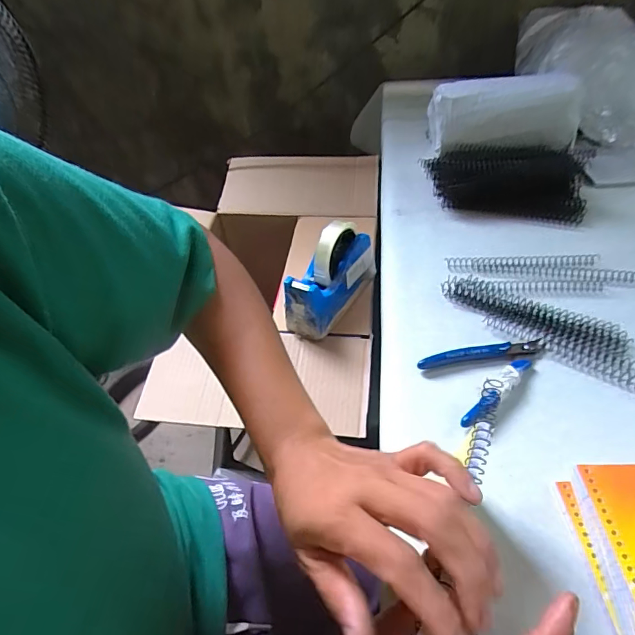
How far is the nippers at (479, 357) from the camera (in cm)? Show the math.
Edges: (417, 367), (544, 346)
True size ≈ 11.5 cm
Size in the image = √((544 - 417)² + (367 - 346)²) = 129 px
Focal length ≈ 430 px
Distance = focal length × true size / size in the image = 430 × 11.5 / 129 = 38.3 cm
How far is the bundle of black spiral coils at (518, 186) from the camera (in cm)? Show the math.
Edges: (421, 161), (593, 184)
True size ≈ 22.8 cm
Size in the image = √((593 - 421)² + (184 - 161)²) = 174 px
Distance = focal length × true size / size in the image = 430 × 22.8 / 174 = 56.3 cm
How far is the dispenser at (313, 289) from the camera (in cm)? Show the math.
Edges: (366, 233), (288, 331)
True size ≈ 17.4 cm
Size in the image = √((366 - 288)² + (331 - 233)²) = 125 px
Distance = focal length × true size / size in the image = 430 × 17.4 / 125 = 59.9 cm
